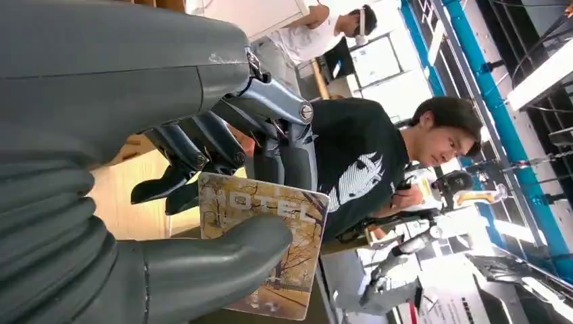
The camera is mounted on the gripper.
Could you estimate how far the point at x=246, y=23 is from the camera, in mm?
Approximately 617 mm
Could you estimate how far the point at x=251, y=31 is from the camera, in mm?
Approximately 638 mm
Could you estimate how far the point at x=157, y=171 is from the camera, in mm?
Approximately 382 mm
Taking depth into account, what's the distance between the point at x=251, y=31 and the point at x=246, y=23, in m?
Approximately 0.023 m
